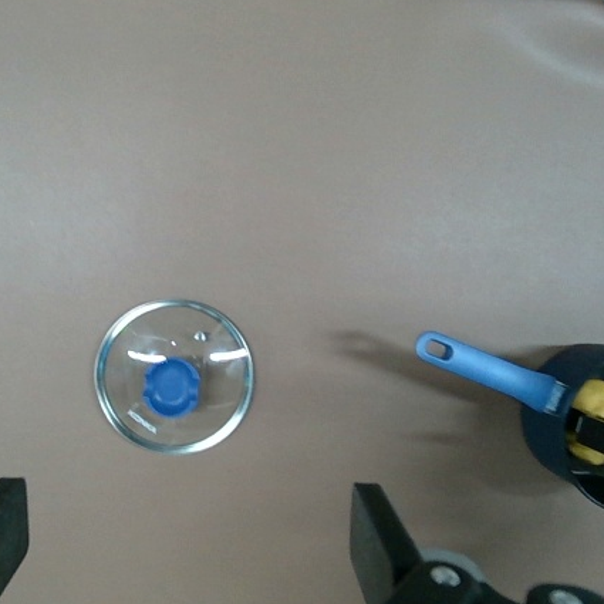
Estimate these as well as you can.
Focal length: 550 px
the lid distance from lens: 0.554 m
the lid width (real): 0.173 m
